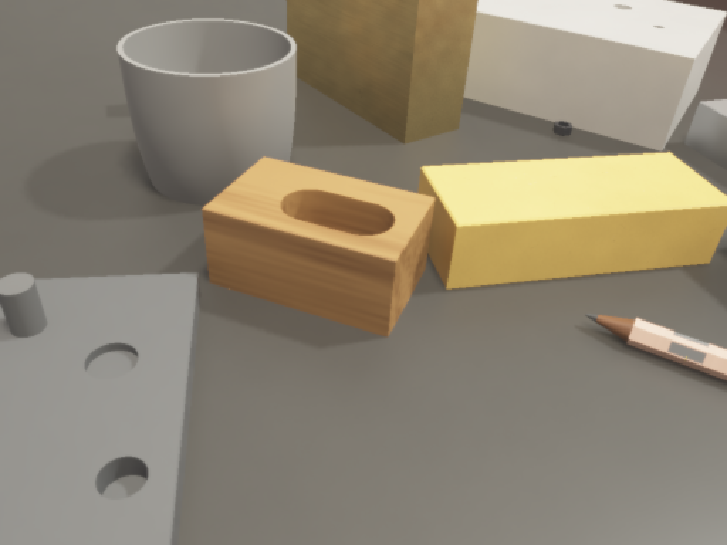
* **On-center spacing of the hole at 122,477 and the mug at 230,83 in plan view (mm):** 187
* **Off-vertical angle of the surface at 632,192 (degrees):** 90
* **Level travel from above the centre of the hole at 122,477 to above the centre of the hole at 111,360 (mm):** 45
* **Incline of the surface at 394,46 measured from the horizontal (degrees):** 90
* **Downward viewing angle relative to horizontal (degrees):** 37
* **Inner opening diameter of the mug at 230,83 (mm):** 72
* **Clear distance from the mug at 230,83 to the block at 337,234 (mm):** 18
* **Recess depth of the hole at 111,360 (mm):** 3
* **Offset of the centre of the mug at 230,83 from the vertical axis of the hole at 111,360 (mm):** 145
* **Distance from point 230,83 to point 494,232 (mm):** 120
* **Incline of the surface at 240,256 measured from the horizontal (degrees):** 90
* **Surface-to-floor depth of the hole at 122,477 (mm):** 8
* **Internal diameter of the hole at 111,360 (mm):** 16
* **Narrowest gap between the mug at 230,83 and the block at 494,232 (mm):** 66
